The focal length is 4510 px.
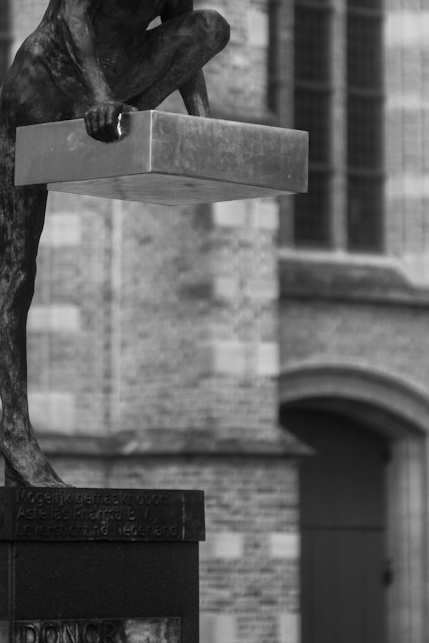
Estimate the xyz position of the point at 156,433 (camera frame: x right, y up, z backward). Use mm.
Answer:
(-449, -867, -34983)

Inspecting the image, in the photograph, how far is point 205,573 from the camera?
34144 millimetres

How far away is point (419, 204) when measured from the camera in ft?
131

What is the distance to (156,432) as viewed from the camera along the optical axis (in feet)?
115

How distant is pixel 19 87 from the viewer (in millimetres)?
15918

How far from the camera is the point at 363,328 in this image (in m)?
38.5

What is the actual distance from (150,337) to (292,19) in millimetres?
4526

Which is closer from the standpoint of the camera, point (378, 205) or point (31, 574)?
point (31, 574)

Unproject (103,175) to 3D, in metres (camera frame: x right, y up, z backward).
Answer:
(-0.36, 0.48, -14.78)

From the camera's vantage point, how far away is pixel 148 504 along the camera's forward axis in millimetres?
15510

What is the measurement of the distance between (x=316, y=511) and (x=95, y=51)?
77.7 ft

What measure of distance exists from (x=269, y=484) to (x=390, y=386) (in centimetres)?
446

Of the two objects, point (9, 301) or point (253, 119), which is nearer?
point (9, 301)

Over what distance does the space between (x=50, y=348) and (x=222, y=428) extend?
5.83ft

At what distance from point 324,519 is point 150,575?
23.6 metres

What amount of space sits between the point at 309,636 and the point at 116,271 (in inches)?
171

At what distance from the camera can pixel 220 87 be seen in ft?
116

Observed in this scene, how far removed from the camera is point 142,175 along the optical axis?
576 inches

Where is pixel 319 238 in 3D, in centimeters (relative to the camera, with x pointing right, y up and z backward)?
(91, 72, -3912)

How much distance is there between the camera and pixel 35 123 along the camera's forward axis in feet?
52.1

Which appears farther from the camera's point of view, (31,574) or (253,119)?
(253,119)
